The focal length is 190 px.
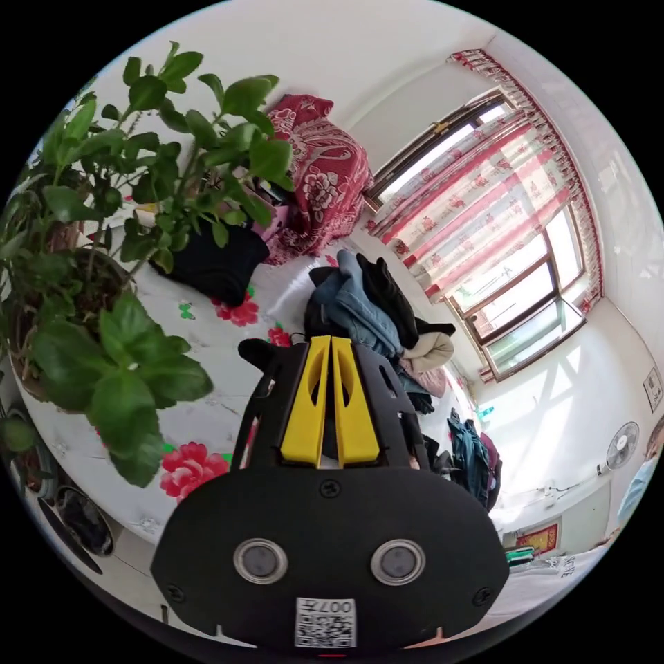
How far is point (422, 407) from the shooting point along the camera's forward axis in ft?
2.689

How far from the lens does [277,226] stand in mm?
625

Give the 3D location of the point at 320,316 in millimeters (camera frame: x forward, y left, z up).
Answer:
(560, 38, 62)

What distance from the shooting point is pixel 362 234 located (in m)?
1.478

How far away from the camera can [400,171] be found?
0.926 m

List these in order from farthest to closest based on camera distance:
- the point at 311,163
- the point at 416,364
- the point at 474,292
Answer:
the point at 474,292 → the point at 416,364 → the point at 311,163

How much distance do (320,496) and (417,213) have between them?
170.1 cm

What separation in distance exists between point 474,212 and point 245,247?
1706 millimetres

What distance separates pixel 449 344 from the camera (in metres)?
0.726

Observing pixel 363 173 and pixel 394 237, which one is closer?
pixel 363 173

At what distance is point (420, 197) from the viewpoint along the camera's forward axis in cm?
116.8

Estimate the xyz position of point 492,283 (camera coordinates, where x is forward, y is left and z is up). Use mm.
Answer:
(1647, -1725, 585)

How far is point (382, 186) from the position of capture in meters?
0.998

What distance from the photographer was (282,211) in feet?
1.915

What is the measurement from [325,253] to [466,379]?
2406 millimetres

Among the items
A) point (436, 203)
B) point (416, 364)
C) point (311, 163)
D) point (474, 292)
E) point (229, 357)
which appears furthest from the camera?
point (474, 292)

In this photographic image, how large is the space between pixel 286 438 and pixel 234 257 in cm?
49.1

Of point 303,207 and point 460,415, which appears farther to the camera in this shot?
point 460,415

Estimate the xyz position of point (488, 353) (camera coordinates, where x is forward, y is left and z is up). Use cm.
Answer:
(198.2, -195.6, -20.2)

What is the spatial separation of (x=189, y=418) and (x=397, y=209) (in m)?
1.690

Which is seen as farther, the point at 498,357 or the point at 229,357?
the point at 498,357

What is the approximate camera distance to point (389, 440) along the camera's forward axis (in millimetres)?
63

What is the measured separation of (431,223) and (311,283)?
4.072 ft
